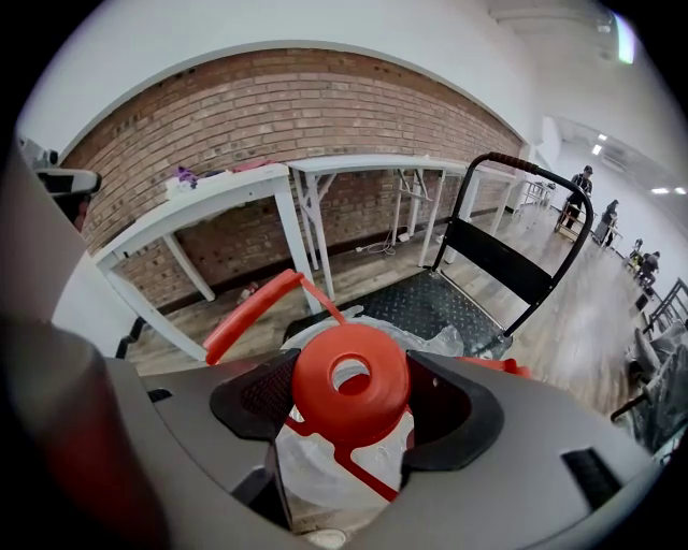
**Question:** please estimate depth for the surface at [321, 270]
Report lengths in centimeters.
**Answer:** 123.4 centimeters.

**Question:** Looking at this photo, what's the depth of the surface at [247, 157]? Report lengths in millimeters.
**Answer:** 696 millimeters.

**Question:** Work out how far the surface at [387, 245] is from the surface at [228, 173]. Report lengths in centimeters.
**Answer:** 126.2 centimeters.

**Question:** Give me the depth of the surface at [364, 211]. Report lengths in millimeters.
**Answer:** 1232 millimeters.

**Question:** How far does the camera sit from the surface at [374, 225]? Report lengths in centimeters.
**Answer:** 135.5 centimeters.

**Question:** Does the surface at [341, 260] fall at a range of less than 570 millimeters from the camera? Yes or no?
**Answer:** No.

